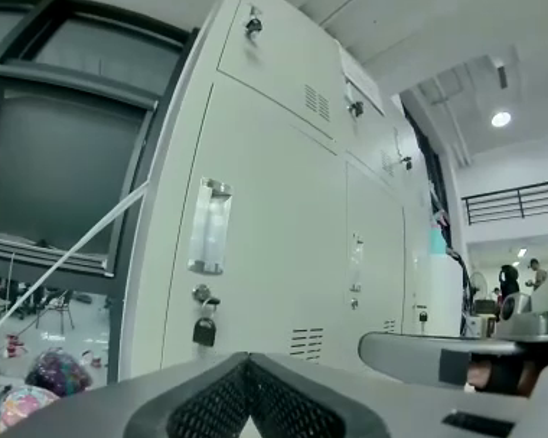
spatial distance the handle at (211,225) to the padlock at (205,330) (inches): 4.4
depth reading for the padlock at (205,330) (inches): 6.7
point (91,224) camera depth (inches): 28.4
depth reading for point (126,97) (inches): 32.0
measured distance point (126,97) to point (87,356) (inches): 49.0
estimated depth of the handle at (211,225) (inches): 9.2
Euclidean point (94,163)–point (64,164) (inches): 5.3
